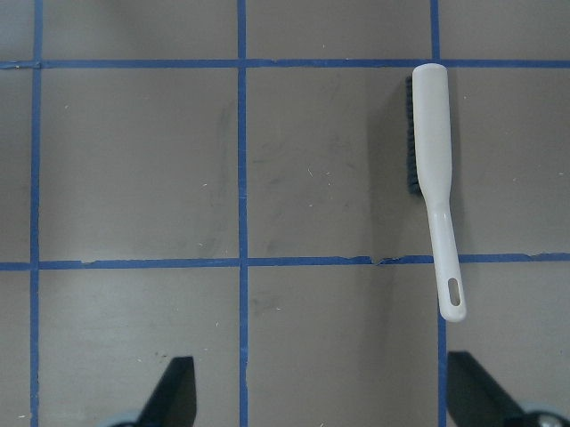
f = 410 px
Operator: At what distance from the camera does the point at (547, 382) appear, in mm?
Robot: About 500 mm from the camera.
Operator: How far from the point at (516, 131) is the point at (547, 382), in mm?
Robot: Just about 308 mm.
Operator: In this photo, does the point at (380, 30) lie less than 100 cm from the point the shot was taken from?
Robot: yes
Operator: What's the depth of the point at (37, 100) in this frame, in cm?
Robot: Roughly 48.5 cm.
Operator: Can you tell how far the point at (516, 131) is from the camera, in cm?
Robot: Its depth is about 50.1 cm.
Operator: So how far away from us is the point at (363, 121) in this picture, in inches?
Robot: I'd estimate 19.5 in.
